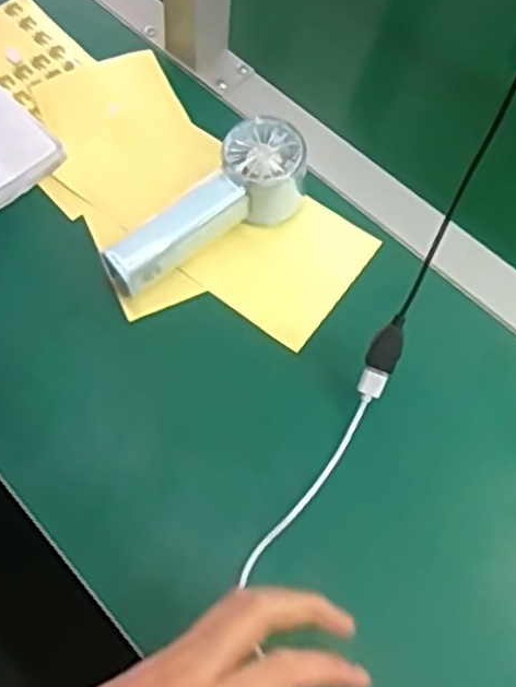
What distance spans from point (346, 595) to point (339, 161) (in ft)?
0.996

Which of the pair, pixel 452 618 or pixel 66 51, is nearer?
pixel 452 618

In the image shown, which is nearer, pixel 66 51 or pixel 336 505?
pixel 336 505

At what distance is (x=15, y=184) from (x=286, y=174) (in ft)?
0.639

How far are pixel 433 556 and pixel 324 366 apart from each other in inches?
4.85

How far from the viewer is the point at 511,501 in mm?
480

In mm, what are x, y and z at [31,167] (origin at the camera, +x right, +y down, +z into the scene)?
(-163, -127, 532)

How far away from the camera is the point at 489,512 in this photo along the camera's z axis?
1.569ft

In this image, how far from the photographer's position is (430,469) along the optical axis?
48.2cm

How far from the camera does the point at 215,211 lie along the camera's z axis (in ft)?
1.632

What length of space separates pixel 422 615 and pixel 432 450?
0.290 ft

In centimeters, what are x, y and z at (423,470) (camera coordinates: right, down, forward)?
(9.7, 7.1, 48.2)

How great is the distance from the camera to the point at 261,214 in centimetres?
52.4

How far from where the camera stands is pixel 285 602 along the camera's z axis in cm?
37.9

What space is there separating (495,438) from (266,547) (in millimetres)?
152

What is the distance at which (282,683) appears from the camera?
1.190 ft

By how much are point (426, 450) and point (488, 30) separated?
51.7 centimetres

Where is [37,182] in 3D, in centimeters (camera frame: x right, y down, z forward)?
(-16.1, -11.7, 54.1)

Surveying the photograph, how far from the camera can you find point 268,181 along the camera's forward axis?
0.495 m

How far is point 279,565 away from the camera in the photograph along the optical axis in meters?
0.459
